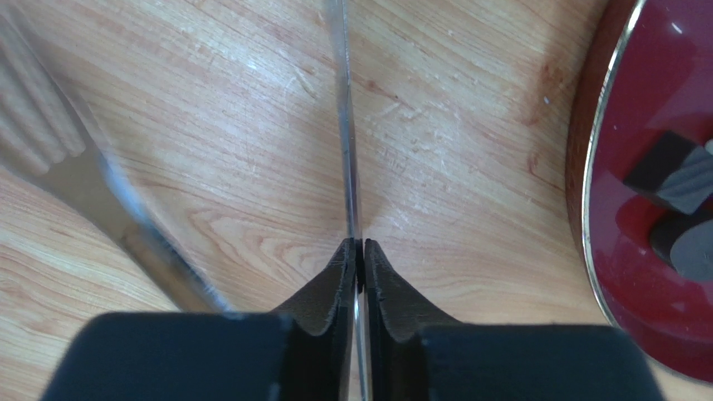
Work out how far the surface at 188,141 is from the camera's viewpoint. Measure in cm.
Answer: 14.1 centimetres
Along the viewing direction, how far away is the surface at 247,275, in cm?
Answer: 16.8 centimetres
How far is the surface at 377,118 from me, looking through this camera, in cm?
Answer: 14.2 centimetres
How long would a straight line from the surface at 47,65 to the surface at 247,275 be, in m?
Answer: 0.108 metres
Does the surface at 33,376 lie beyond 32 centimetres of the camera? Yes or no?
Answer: No
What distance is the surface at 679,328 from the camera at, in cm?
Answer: 19.7 centimetres
